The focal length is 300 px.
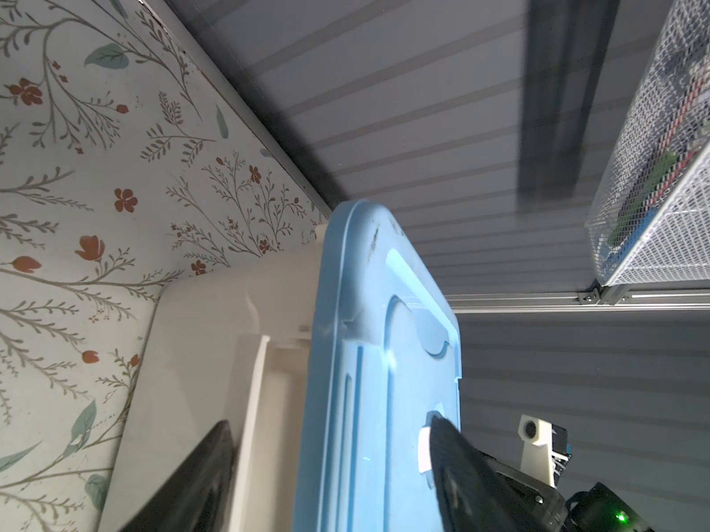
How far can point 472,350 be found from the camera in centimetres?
80.1

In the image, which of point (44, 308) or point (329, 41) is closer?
point (44, 308)

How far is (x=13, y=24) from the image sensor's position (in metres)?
0.15

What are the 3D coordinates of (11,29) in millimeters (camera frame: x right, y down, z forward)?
(-193, -124, 153)

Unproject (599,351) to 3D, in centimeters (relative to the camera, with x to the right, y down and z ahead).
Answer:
(53.0, 17.5, 69.7)

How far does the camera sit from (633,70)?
0.29 m

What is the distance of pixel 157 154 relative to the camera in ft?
0.74

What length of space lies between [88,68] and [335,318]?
9.09 inches

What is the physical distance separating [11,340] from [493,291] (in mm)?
836

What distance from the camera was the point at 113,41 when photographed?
20.1cm

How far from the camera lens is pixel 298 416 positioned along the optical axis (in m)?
0.13

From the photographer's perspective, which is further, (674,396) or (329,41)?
(674,396)

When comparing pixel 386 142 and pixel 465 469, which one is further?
pixel 386 142

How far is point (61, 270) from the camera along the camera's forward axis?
0.17 m

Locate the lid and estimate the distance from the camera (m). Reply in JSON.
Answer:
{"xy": [370, 350], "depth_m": 0.127}

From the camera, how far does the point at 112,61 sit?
19.9 centimetres

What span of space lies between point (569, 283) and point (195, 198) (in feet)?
2.51

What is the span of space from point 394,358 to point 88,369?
7.47 inches
